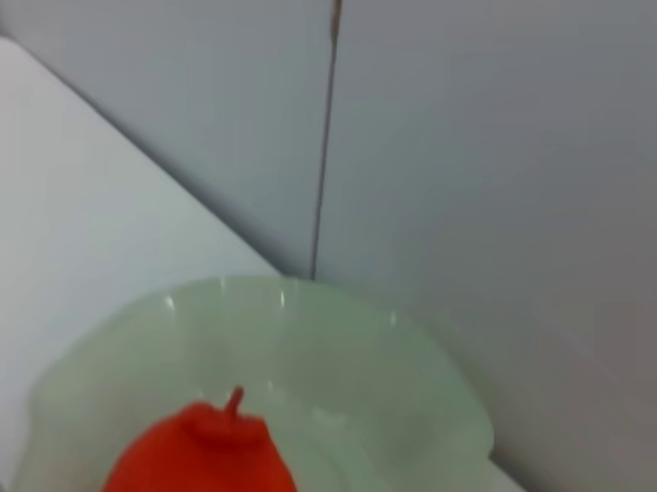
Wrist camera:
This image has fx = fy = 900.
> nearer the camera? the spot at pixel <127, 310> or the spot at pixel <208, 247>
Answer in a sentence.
The spot at pixel <127, 310> is closer.
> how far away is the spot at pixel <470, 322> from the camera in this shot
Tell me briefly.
Around 47.2 centimeters.
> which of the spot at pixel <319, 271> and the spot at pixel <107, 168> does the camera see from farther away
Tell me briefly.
The spot at pixel <107, 168>, I'd say.
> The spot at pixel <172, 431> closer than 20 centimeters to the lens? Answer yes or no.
No.
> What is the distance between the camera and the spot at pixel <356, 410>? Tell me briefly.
Roughly 48.5 centimeters from the viewpoint.
